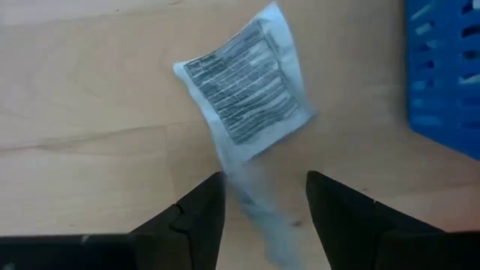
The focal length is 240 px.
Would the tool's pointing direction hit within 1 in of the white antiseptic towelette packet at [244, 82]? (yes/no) no
